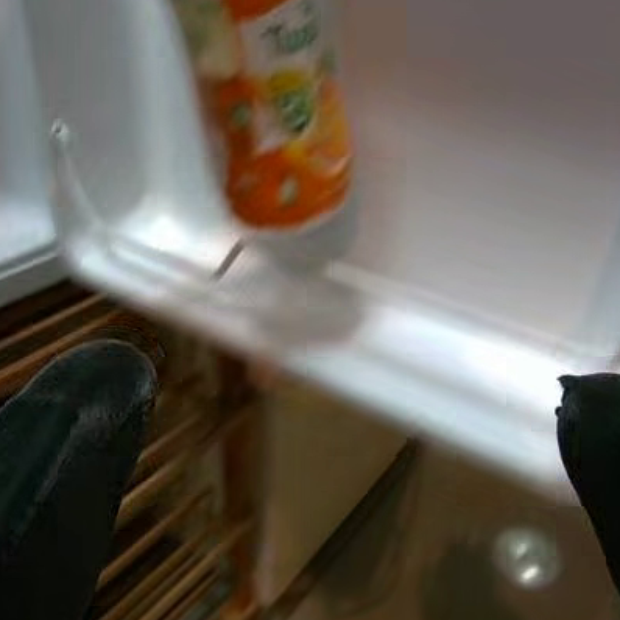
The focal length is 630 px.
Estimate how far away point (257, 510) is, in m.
0.725
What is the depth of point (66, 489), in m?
0.068
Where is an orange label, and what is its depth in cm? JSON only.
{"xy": [268, 100], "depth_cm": 21.8}
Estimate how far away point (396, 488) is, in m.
1.006
